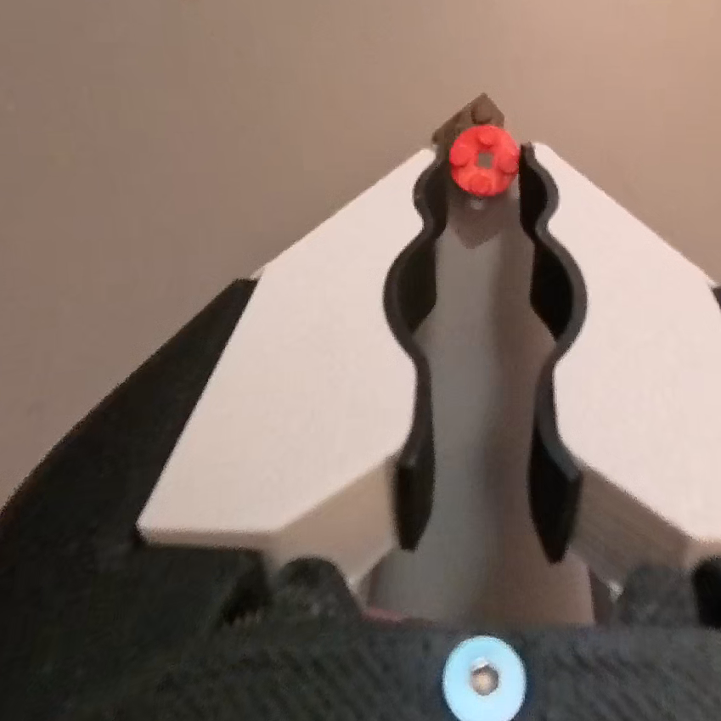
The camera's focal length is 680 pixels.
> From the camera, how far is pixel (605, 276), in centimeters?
9.1 cm
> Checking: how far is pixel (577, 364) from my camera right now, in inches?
3.1 in
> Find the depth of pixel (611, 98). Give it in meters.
0.148 m
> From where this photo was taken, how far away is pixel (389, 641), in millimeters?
59 mm
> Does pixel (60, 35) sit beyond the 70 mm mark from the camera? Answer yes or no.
Yes
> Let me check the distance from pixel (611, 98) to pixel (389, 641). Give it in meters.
0.135 m
